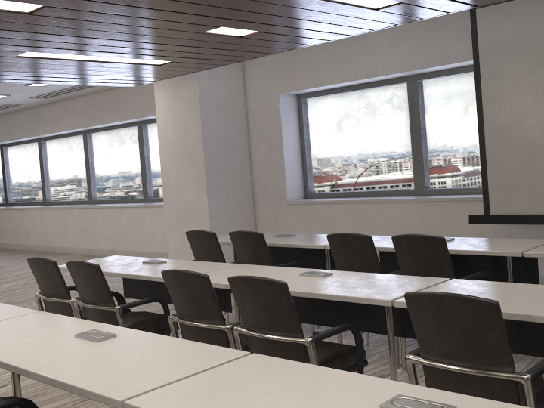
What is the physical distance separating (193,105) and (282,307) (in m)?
5.90

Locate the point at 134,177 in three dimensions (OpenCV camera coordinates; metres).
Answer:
(-2.44, -0.46, 11.79)

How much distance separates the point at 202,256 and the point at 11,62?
229cm

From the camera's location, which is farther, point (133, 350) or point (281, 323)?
point (281, 323)

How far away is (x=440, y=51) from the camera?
7.27 metres

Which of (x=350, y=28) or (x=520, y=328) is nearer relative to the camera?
(x=520, y=328)

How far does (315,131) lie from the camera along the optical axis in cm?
902

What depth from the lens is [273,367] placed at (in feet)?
7.41

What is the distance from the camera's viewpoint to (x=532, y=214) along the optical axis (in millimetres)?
6165

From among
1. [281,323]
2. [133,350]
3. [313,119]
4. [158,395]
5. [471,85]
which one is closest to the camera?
[158,395]

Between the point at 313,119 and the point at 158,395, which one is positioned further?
the point at 313,119

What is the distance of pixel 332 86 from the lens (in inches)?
332

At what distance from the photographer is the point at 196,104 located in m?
8.63

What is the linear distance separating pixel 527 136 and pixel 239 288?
3893 millimetres

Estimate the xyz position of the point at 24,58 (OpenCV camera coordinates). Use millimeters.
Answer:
(-2017, -1185, 5321)

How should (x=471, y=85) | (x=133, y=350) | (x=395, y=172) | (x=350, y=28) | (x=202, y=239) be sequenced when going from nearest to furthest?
(x=133, y=350), (x=350, y=28), (x=202, y=239), (x=471, y=85), (x=395, y=172)

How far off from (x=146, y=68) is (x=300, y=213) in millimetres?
3203

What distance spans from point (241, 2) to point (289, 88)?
460 cm

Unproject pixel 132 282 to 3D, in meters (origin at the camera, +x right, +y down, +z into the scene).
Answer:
(-1.14, 0.64, 5.43)

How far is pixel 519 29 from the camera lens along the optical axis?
6.07 m

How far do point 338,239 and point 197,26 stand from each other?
5.92ft

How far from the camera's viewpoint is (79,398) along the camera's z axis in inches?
174

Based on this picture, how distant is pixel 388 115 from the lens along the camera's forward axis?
8.25 metres
